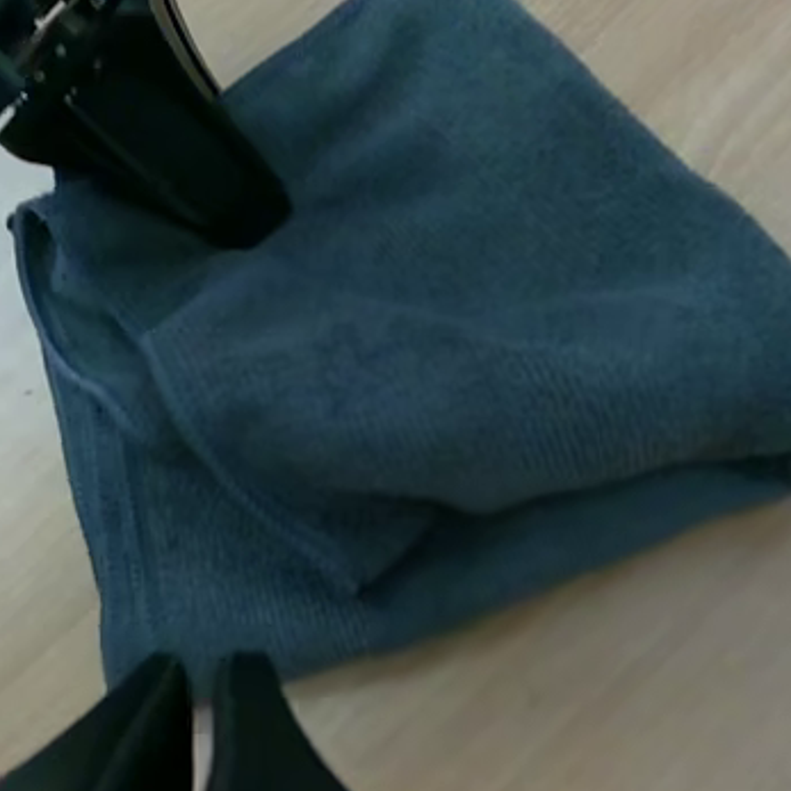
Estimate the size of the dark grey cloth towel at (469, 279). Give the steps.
Actual size ≈ 17.3 cm
Endpoints: (65, 440), (709, 185)
Apparent size = √((709 − 65)² + (440 − 185)²) = 693 px
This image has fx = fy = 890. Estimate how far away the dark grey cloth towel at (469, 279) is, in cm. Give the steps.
Distance = focal length × actual size / apparent size = 890 × 17.3 / 693 = 22.2 cm
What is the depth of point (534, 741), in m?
0.208
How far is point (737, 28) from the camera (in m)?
0.282
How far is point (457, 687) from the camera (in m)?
0.217
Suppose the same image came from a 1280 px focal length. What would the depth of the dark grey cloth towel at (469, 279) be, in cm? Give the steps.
Distance = focal length × actual size / apparent size = 1280 × 17.3 / 693 = 32.0 cm
